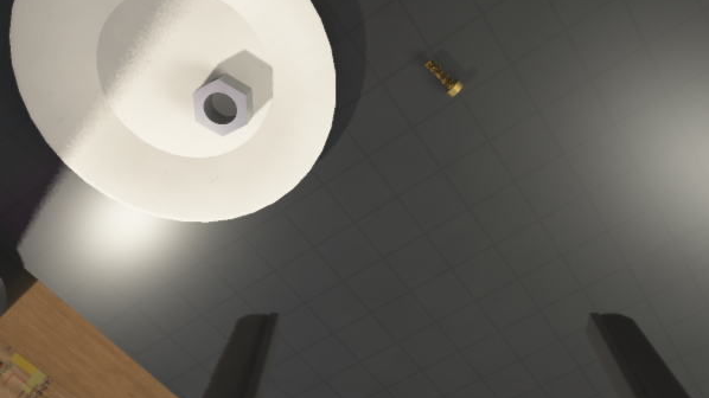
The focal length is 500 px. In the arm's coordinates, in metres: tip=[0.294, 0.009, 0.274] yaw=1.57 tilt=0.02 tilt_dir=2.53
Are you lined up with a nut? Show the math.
Nut: pixel (212, 115)
Spot straight below the gripper: (394, 68)
Gap right in the image ≈ -0.115 m
Gap up in the image ≈ -0.026 m
Image right, in the arm's axes = (cos(yaw), sin(yaw)) = (cos(1.57), sin(1.57)) = (0.001, 1.000)
Image up, in the arm's axes = (-sin(yaw), cos(yaw)) = (-1.000, 0.001)
Move = gap right × image right + gap up × image up = -0.115 × (0.001, 1.000) + (-0.026) × (-1.000, 0.001) = (0.026, -0.115) m
Goal = tip + move = (0.294, 0.009) + (0.026, -0.115) = (0.320, -0.106) m
Distance to move = √(0.026² + (-0.115)²) = 0.118 m
Lined up (within 0.02 m)? 0.118 ≥ 0.02, so no
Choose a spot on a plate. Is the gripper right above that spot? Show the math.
Plate: pixel (159, 39)
Spot straight below the gripper: (394, 68)
Gap right in the image ≈ -0.144 m
Gap up in the image ≈ 0.020 m
Image right, in the arm's axes = (cos(yaw), sin(yaw)) = (cos(1.57), sin(1.57)) = (0.001, 1.000)
Image up, in the arm's axes = (-sin(yaw), cos(yaw)) = (-1.000, 0.001)
Move = gap right × image right + gap up × image up = -0.144 × (0.001, 1.000) + 0.020 × (-1.000, 0.001) = (-0.020, -0.144) m
Goal = tip + move = (0.294, 0.009) + (-0.020, -0.144) = (0.274, -0.135) m
Distance to move = √((-0.020)² + (-0.144)²) = 0.145 m
Lined up (within 0.02 m)? 0.145 ≥ 0.02, so no
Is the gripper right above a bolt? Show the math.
Bolt: pixel (445, 78)
Spot straight below the gripper: (394, 68)
Gap right in the image ≈ 0.032 m
Gap up in the image ≈ -0.004 m
Image right, in the arm's axes = (cos(yaw), sin(yaw)) = (cos(1.57), sin(1.57)) = (0.001, 1.000)
Image up, in the arm's axes = (-sin(yaw), cos(yaw)) = (-1.000, 0.001)
Move = gap right × image right + gap up × image up = 0.032 × (0.001, 1.000) + (-0.004) × (-1.000, 0.001) = (0.004, 0.032) m
Goal = tip + move = (0.294, 0.009) + (0.004, 0.032) = (0.298, 0.041) m
Distance to move = √(0.004² + 0.032²) = 0.032 m
Lined up (within 0.02 m)? 0.032 ≥ 0.02, so no
